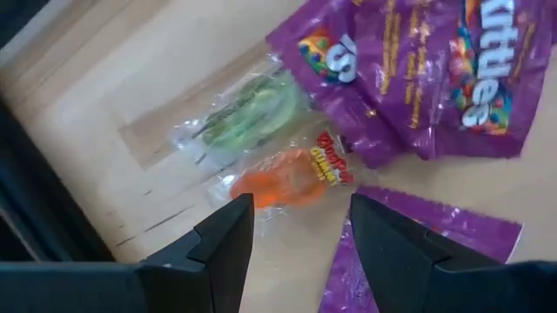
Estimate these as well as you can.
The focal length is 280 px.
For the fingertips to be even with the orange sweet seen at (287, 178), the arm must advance 1.6 centimetres.
